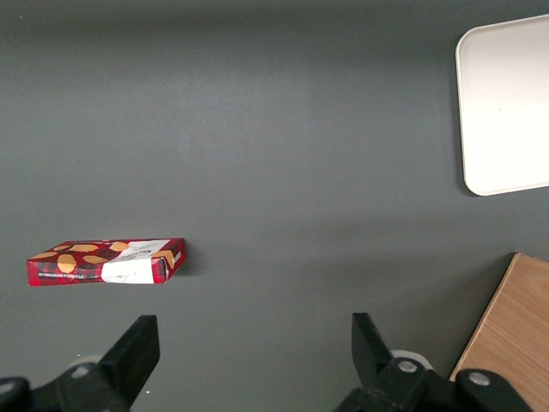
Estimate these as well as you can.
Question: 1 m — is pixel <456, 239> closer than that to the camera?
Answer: Yes

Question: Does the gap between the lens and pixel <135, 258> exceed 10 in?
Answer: Yes

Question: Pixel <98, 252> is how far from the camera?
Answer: About 52.7 cm

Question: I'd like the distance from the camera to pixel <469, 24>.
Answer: About 53.2 cm

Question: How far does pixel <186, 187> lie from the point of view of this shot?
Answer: About 57.2 cm

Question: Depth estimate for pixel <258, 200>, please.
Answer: About 57.5 cm

